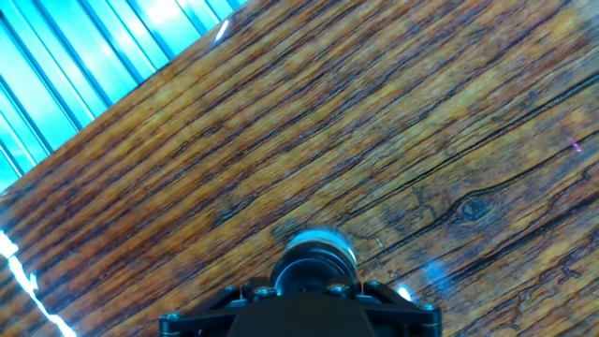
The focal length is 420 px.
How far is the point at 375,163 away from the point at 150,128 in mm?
236

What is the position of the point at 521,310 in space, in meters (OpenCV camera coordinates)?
(0.217, 0.135, 0.421)

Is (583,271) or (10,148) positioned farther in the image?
(10,148)

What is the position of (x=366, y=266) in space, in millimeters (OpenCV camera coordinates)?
(64, 93, 429)

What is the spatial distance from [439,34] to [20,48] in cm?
43.8

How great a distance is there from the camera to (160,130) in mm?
441

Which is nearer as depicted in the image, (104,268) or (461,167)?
(461,167)

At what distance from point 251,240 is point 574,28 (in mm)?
378

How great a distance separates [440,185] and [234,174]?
20.8 cm

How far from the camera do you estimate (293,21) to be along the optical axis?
42.7 centimetres

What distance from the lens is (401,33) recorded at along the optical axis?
1.374 ft

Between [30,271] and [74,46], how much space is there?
0.245 m

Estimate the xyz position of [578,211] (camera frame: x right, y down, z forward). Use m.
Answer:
(0.269, 0.036, 0.414)

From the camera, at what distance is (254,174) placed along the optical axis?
0.435 meters

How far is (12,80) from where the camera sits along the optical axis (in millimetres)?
453

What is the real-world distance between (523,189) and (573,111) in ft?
0.289

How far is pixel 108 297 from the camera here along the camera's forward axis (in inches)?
17.68

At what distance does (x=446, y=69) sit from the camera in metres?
0.417

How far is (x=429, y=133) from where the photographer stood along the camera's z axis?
0.421 m

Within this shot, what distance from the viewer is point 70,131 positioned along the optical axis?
449mm
